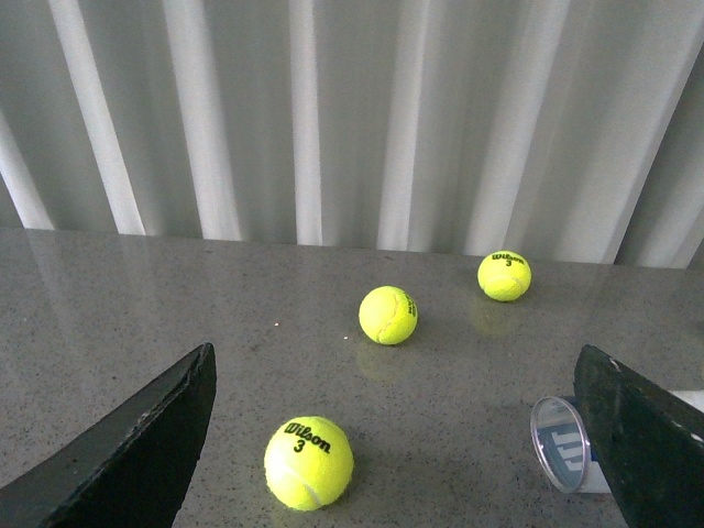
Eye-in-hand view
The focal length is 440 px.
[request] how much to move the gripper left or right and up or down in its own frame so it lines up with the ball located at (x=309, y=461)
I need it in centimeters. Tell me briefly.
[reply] It's 3.9 cm to the left and 20.6 cm down.
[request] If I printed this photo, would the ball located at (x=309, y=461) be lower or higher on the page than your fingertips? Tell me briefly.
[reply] In the photo, the ball located at (x=309, y=461) appears lower than the fingertips.
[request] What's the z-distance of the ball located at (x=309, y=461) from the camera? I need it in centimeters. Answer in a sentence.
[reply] From the viewpoint of this photo, the ball located at (x=309, y=461) is 31.4 cm away.
